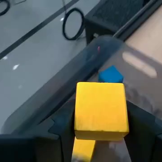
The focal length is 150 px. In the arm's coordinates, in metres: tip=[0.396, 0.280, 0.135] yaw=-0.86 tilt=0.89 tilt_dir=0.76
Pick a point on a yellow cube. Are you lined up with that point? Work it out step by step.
Yellow cube: at (100, 109)
Where the gripper would land if it went straight down: (97, 107)
Gap right in the image ≈ 0.001 m
Gap up in the image ≈ -0.011 m
Image right, in the arm's axes = (cos(yaw), sin(yaw)) = (cos(-0.86), sin(-0.86)) = (0.652, -0.758)
Image up, in the arm's axes = (-sin(yaw), cos(yaw)) = (0.758, 0.652)
Move = gap right × image right + gap up × image up = 0.001 × (0.652, -0.758) + (-0.011) × (0.758, 0.652) = (-0.008, -0.008) m
Goal = tip + move = (0.396, 0.280) + (-0.008, -0.008) = (0.388, 0.272) m
Distance to move = √((-0.008)² + (-0.008)²) = 0.011 m
Lined up (within 0.02 m)? 0.011 < 0.02, so yes
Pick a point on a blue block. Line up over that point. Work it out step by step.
Blue block: at (110, 74)
Where the gripper would land if it went straight down: (97, 107)
Gap right in the image ≈ 0.028 m
Gap up in the image ≈ 0.094 m
Image right, in the arm's axes = (cos(yaw), sin(yaw)) = (cos(-0.86), sin(-0.86)) = (0.652, -0.758)
Image up, in the arm's axes = (-sin(yaw), cos(yaw)) = (0.758, 0.652)
Move = gap right × image right + gap up × image up = 0.028 × (0.652, -0.758) + 0.094 × (0.758, 0.652) = (0.090, 0.040) m
Goal = tip + move = (0.396, 0.280) + (0.090, 0.040) = (0.486, 0.320) m
Distance to move = √(0.090² + 0.040²) = 0.098 m
Lined up before the move (within 0.02 m)? 0.098 ≥ 0.02, so no
